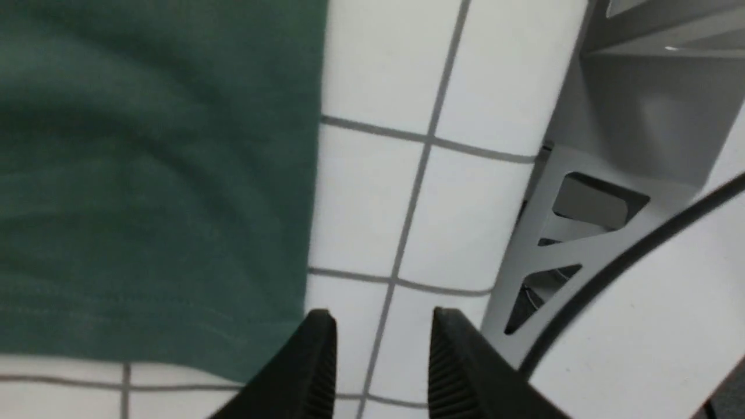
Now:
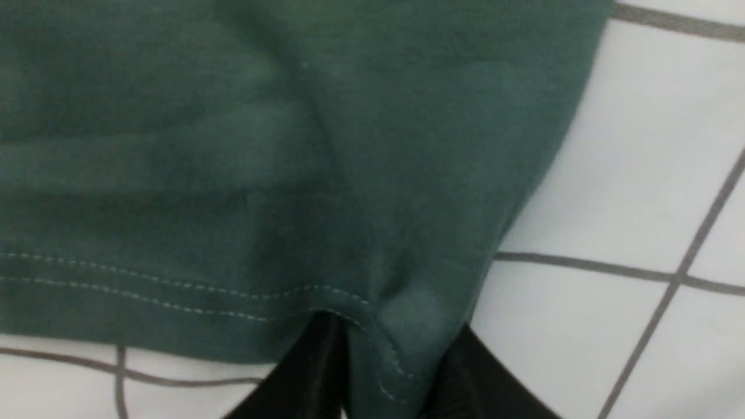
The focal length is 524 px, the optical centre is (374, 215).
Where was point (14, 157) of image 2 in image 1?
out of view
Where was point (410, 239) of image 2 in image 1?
[214, 257]
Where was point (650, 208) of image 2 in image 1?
[368, 235]
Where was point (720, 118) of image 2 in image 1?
[398, 182]
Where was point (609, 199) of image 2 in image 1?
[342, 230]
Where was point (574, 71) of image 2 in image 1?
[308, 154]
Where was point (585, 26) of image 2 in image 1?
[311, 129]
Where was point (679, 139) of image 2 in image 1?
[377, 193]
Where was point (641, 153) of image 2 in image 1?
[356, 202]
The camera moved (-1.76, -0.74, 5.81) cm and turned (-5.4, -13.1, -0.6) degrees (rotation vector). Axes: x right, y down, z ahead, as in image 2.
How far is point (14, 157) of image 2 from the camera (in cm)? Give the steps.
Match in image 1: out of view, so can't triangulate
Estimated depth ~ 9.8 cm
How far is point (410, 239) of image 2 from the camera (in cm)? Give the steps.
Match in image 1: (214, 257)
Lens distortion: small
Corrected for the turn = (214, 257) rotated by (5.4, 13.1, 0.6) degrees = (339, 206)
Parallax in x = 339 - 410 = -71 px
Pixels from centre = 339 - 374 = -35 px
Depth = (focal length * move right - pixels from centre * move ahead) / parallax = (524 * (-1.76) - (-35) * 5.81) / (-71) = (-922.24 - (-203.35)) / (-71) = -718.89 / (-71) = 10.1 cm
